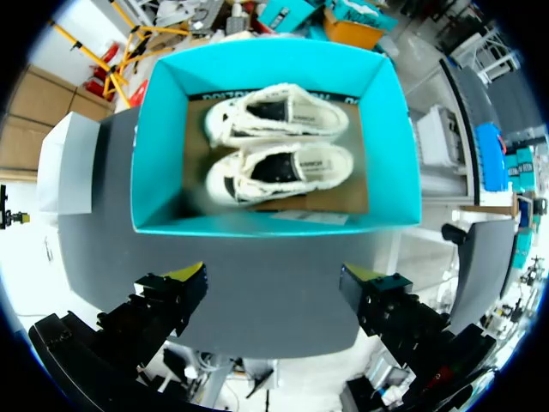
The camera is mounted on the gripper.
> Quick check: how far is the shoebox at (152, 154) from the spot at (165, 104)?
10.2 cm.
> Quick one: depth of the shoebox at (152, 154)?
23.0 cm.
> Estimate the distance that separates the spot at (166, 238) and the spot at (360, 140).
47.0 cm.
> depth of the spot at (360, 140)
34.0 cm.
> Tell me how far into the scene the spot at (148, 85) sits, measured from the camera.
18.7 cm.
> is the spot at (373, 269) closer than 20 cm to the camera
No.
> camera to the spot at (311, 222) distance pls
23.0 cm.
